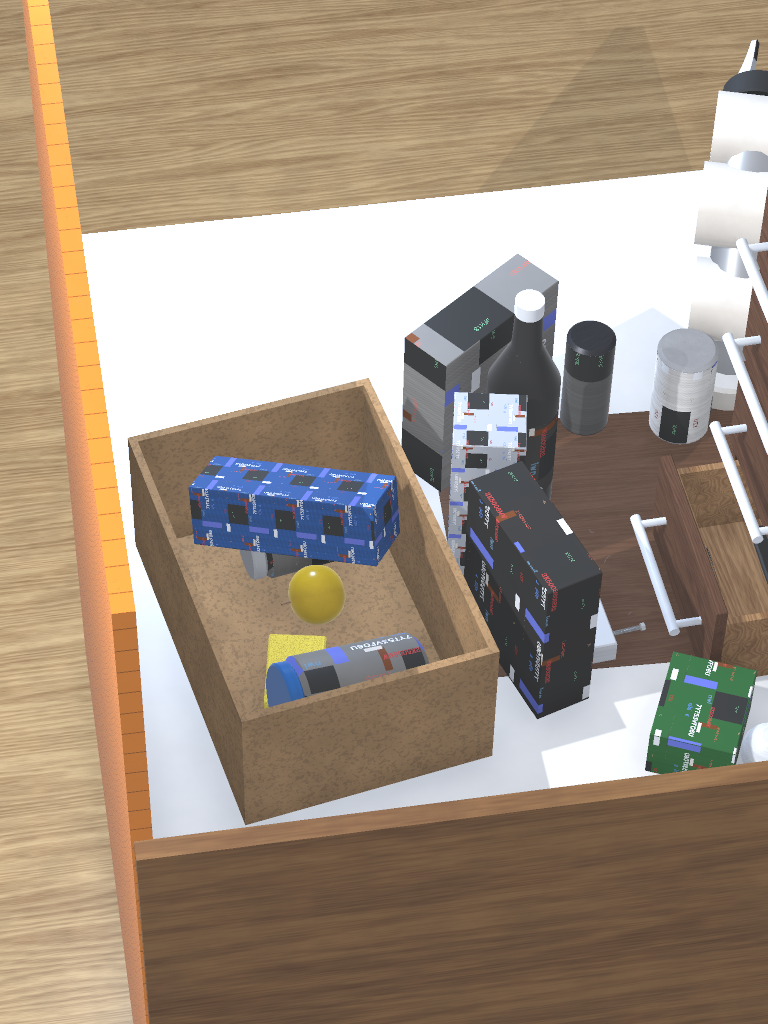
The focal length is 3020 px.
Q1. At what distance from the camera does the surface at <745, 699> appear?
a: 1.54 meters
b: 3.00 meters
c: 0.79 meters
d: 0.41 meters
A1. b

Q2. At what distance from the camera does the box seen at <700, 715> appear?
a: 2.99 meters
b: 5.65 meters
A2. a

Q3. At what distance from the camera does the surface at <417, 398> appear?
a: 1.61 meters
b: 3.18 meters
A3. b

